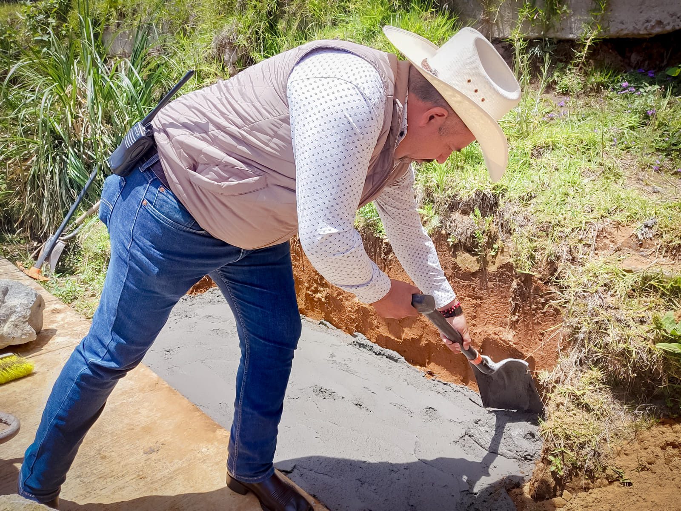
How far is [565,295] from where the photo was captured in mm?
2533

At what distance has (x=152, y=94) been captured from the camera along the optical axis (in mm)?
5375

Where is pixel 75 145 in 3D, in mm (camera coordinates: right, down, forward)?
(-2560, -1065, 5211)

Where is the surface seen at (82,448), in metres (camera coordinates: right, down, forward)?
(-1.09, 0.82, 2.28)

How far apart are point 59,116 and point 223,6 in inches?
77.0

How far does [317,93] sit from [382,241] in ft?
6.61

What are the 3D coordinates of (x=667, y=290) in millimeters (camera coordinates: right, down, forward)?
(1421, 153, 2342)

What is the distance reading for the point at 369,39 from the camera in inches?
165

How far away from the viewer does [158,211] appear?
5.33ft

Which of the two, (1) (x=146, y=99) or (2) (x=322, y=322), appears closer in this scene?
(2) (x=322, y=322)

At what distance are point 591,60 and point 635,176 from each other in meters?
1.16

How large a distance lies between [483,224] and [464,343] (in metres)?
0.84

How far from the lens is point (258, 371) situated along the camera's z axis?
189 centimetres

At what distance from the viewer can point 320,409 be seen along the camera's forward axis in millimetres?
2885

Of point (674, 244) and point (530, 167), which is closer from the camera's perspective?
point (674, 244)

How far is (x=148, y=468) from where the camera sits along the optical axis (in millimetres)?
2182

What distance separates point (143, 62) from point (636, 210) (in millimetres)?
4834

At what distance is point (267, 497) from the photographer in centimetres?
198

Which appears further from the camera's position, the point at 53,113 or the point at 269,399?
the point at 53,113

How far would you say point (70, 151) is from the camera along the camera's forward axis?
5.08 meters

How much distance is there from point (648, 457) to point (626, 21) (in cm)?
271

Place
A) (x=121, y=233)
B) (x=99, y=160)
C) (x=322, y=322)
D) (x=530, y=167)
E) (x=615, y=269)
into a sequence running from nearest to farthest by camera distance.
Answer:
(x=121, y=233), (x=615, y=269), (x=530, y=167), (x=322, y=322), (x=99, y=160)

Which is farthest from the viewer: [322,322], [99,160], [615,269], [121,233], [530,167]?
[99,160]
